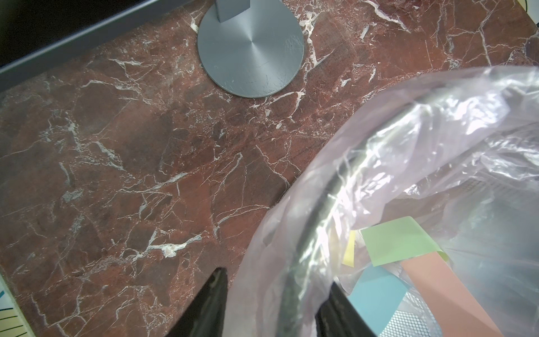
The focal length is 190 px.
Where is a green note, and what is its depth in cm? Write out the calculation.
Position in the image: (397, 240)
Edges: (402, 217), (405, 259)
Size in the image = sqrt((405 - 402)^2 + (259 - 217)^2) = 42 px
Actual size: about 4.7 cm
Distance = focal length * actual size / size in the image = 190 * 4.7 / 42 = 21.3 cm
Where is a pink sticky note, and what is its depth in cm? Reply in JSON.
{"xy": [463, 320], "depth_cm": 16.2}
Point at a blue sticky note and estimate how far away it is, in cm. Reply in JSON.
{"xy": [379, 291], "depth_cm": 23.7}
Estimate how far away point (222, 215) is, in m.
0.327
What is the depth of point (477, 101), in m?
0.077
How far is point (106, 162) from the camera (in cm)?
32.1
